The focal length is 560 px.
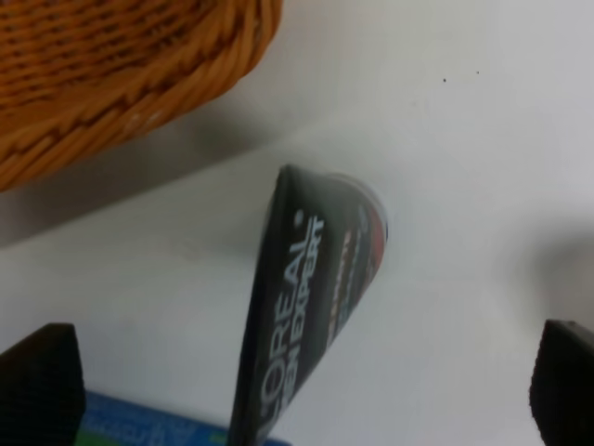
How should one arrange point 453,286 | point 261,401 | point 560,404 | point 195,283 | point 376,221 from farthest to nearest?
point 195,283 > point 453,286 > point 376,221 > point 261,401 > point 560,404

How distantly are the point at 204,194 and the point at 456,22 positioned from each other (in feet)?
0.417

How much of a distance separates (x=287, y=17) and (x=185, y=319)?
143 millimetres

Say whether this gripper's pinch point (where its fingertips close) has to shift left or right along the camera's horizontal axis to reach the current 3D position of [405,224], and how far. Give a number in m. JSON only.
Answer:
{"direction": "right", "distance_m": 0.042}

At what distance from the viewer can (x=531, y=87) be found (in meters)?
0.222

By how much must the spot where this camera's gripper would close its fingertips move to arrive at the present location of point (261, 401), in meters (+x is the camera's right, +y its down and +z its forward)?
(-0.011, 0.012, 0.012)

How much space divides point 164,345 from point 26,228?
0.088 m

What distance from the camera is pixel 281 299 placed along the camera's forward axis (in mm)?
130

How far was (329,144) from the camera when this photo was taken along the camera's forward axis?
240 mm

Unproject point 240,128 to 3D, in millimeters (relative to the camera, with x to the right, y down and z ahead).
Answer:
(-26, -41, 247)

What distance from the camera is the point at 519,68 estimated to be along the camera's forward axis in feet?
0.727

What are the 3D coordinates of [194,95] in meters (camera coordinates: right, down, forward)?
(-0.029, -0.035, 0.157)

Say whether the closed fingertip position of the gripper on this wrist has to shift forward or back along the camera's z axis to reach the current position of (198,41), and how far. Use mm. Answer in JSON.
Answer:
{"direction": "forward", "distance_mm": 34}

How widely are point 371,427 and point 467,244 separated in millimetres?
94

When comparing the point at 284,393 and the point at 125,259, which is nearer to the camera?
the point at 284,393

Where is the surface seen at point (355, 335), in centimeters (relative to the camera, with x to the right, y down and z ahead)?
(2.5, 5.0, 25.1)

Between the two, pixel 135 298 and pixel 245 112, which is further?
pixel 135 298

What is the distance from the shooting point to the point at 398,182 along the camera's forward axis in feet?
0.778

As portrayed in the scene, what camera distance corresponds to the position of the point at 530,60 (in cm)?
22.0

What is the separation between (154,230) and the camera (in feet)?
0.862

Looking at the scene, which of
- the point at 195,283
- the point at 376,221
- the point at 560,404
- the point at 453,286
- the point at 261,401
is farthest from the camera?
the point at 195,283

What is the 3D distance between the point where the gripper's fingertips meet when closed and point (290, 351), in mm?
21

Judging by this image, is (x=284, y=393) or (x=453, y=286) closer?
(x=284, y=393)

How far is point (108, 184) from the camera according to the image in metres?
0.264

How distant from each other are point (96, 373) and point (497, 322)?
191 mm

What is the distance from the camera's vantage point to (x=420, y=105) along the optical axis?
0.757ft

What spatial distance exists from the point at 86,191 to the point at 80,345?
76mm
